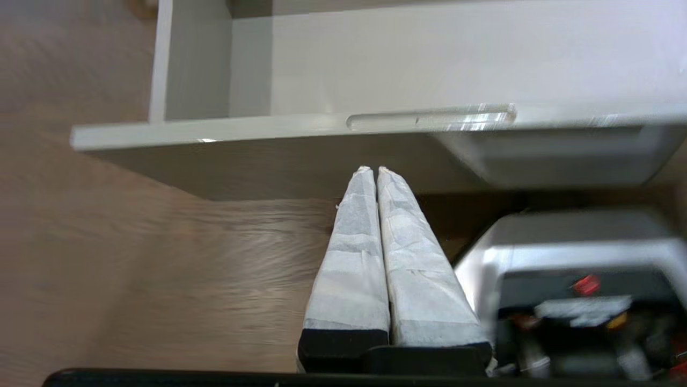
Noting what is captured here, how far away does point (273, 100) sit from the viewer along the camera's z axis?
508 millimetres

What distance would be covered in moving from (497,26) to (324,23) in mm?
251

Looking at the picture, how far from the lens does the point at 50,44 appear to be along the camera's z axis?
3.454 ft

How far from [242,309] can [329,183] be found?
0.573 meters

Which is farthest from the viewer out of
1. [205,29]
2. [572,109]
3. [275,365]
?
[275,365]

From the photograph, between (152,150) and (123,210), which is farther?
(123,210)

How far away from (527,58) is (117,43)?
3.633ft

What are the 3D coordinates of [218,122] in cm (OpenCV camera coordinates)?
(-9.8, -6.1, 27.5)

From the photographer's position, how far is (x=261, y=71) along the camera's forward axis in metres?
0.518

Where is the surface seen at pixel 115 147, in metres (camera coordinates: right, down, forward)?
(-0.185, -0.044, 0.283)

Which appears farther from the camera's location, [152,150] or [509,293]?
[509,293]

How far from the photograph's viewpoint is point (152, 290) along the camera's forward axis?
2.858 feet

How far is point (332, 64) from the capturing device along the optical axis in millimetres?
509

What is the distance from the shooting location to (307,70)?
0.511 meters

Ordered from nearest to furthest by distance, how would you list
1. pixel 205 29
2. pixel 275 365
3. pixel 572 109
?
pixel 572 109
pixel 205 29
pixel 275 365

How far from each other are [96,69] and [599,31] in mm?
1219

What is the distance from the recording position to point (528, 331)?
580mm

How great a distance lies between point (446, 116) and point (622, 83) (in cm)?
38.2

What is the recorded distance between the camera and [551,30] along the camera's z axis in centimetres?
49.1

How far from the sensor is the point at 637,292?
555 millimetres

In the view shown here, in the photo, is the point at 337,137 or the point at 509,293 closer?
the point at 337,137

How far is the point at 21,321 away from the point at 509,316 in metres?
1.161

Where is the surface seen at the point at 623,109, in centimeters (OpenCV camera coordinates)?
(20.4, -6.6, 25.1)
